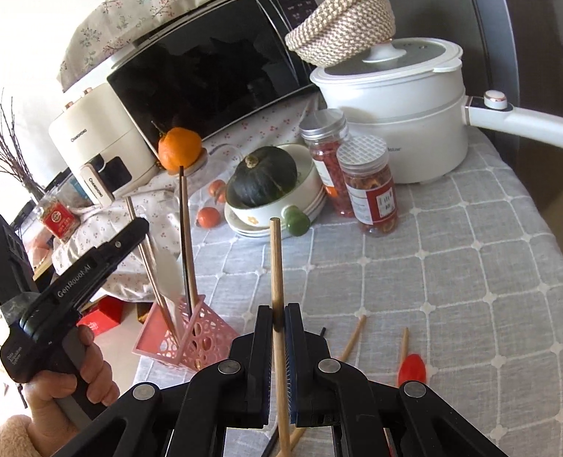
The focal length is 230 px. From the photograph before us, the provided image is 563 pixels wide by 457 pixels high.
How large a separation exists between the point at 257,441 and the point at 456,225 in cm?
34.6

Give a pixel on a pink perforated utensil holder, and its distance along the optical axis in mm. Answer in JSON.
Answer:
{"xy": [188, 337], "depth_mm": 220}

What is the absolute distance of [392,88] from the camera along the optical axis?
26.7 cm

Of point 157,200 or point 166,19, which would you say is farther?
point 157,200

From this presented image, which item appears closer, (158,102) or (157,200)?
(158,102)

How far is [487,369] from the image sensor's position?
0.17 meters

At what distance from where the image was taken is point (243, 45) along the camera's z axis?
0.45m

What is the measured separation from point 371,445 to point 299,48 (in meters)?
0.44

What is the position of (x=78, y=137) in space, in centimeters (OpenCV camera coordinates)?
(-48.9, -22.6, 48.1)

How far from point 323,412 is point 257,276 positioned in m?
0.32

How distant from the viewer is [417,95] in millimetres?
265

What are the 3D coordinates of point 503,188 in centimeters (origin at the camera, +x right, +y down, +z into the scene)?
(32.9, -6.3, 29.1)

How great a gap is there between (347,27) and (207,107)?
34.4 cm

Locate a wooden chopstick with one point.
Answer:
(277, 270)

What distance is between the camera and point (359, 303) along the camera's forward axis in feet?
0.94

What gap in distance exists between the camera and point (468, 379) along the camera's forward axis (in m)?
0.17

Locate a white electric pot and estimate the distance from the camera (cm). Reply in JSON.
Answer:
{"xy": [394, 107], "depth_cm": 28.4}

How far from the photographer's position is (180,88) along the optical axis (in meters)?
0.47

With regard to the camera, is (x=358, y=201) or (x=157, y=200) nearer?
(x=358, y=201)

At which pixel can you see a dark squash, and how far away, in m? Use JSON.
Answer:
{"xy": [263, 176], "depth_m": 0.368}

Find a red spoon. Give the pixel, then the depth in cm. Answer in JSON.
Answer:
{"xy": [411, 366], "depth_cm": 20.5}

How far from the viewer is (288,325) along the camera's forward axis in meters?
0.10
